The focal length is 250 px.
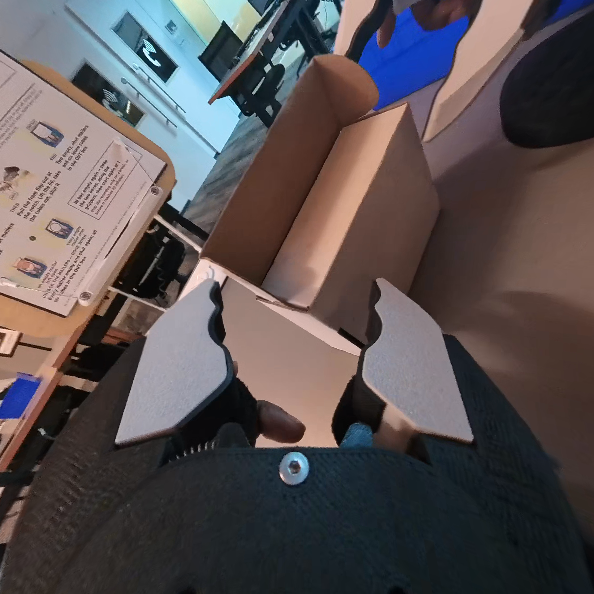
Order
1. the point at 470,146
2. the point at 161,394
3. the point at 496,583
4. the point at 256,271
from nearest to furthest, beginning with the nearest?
the point at 496,583
the point at 161,394
the point at 256,271
the point at 470,146

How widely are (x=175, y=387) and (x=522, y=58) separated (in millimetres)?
374

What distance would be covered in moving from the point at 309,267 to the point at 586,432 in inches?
6.28

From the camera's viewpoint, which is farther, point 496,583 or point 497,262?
point 497,262

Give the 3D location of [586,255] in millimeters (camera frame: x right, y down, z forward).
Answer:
(175, -25, 151)

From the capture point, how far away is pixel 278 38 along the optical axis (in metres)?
1.962

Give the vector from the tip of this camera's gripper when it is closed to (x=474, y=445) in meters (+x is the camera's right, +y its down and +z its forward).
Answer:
(0.041, 0.044, -0.087)

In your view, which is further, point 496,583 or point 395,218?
point 395,218

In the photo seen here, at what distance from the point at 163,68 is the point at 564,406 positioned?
585.0 cm

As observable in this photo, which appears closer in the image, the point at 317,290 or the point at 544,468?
the point at 544,468

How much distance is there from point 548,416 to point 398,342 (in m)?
0.119

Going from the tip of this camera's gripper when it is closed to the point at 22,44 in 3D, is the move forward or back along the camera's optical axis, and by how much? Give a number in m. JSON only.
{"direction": "forward", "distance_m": 2.837}

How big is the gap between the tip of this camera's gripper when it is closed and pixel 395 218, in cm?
9.1

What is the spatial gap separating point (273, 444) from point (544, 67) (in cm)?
39.9

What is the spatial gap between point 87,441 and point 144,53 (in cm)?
581.1

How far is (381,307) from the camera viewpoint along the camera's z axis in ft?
0.331

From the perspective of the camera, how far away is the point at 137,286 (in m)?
1.757

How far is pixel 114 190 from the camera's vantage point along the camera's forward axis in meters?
0.386

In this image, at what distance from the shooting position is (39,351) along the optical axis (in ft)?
7.327

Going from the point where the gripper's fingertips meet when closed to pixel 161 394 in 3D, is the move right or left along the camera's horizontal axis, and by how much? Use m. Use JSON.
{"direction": "left", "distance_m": 0.036}

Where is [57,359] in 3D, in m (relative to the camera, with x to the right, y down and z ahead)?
(-1.226, 0.322, 1.273)

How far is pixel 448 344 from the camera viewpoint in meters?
0.084

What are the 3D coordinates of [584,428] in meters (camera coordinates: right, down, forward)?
(0.141, 0.065, 0.122)

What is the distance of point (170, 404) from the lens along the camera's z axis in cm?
6.5

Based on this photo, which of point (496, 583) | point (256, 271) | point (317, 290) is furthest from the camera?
point (256, 271)

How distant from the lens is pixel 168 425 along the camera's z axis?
6.0 cm

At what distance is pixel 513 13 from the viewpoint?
11.8cm
